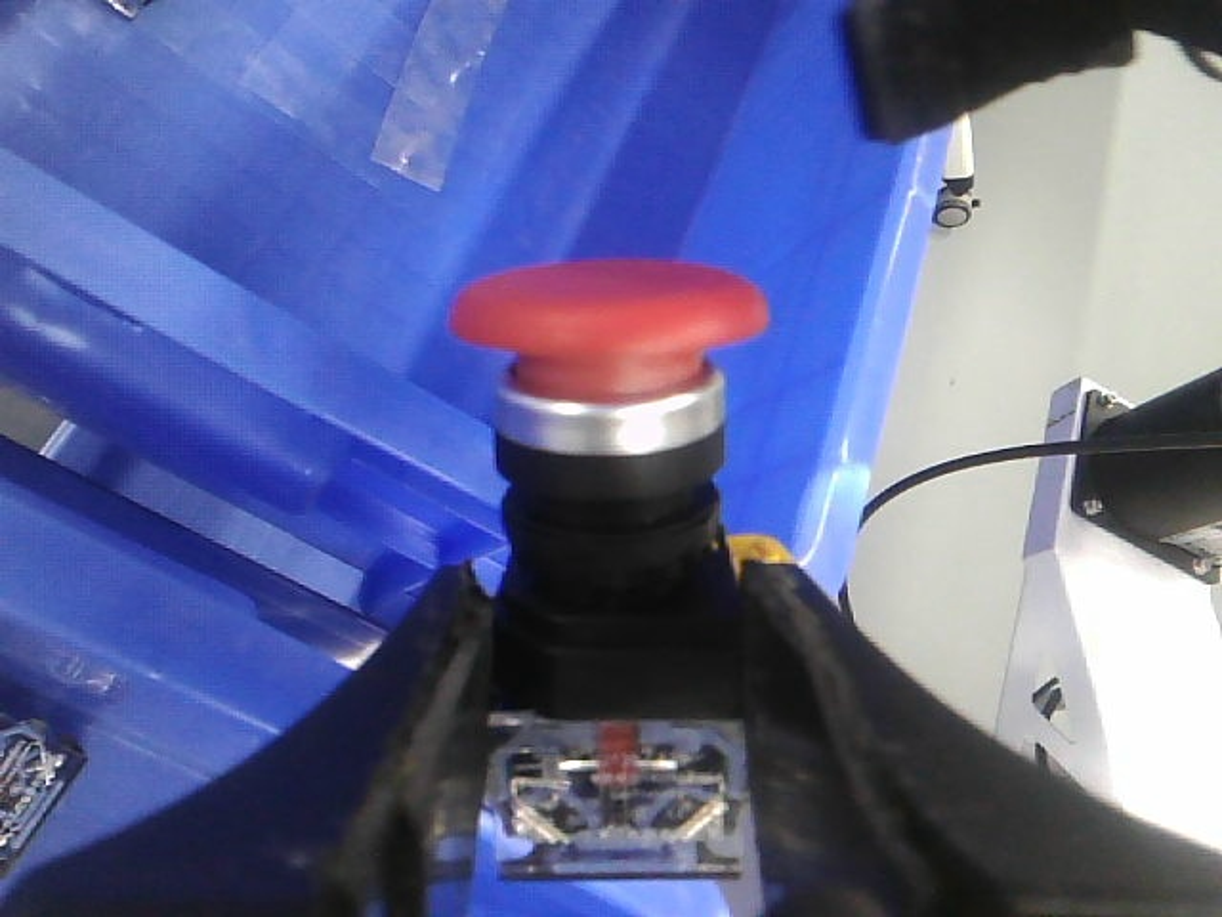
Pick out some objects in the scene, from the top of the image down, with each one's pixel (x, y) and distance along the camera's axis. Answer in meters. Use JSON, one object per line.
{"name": "blue plastic bin", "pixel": [237, 237], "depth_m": 0.343}
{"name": "yellow object", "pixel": [743, 549], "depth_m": 0.131}
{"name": "black metal part", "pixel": [373, 793], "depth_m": 0.070}
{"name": "black metal part", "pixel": [871, 797], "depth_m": 0.073}

